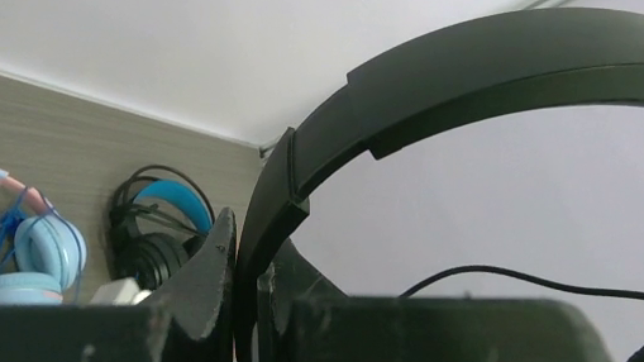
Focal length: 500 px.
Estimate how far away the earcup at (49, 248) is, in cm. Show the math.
Actual span ≈ 8.3 cm
Edges: (16, 233), (84, 265)
Apparent span = √((84 - 16)² + (265 - 233)²) = 75 px
Depth = focal length · actual span / apparent span = 500 · 8.3 / 75 = 55.3 cm
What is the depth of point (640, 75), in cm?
6.7
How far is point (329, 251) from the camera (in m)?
0.998
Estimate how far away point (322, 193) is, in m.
1.037
